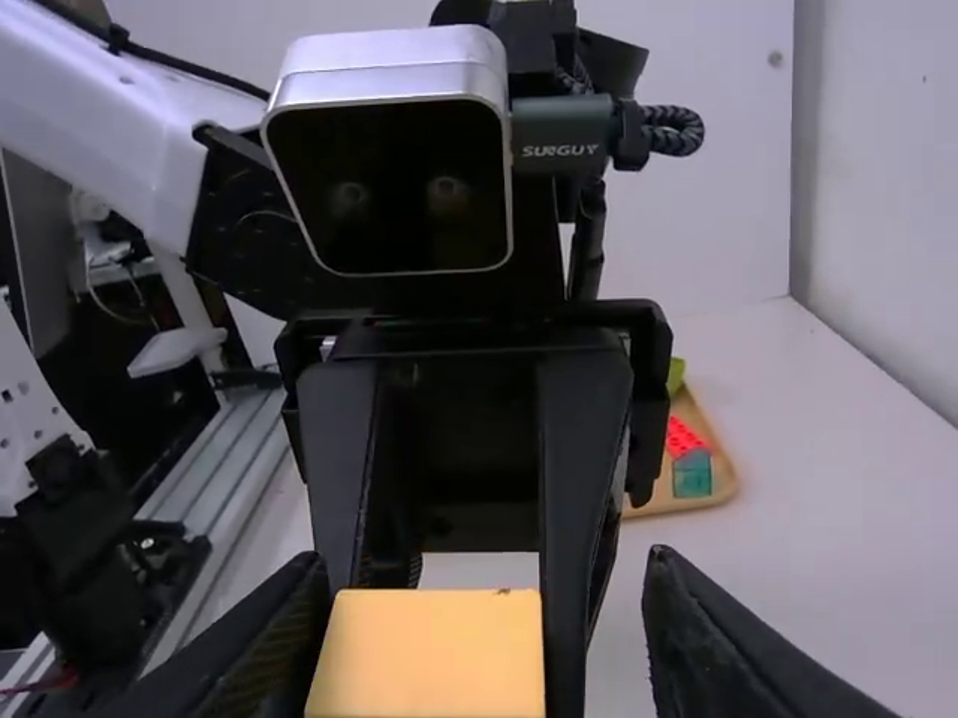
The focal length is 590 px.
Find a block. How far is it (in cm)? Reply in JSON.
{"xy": [427, 651], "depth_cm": 8.1}
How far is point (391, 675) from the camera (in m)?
0.079
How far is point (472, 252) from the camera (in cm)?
12.4
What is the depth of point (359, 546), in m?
0.106
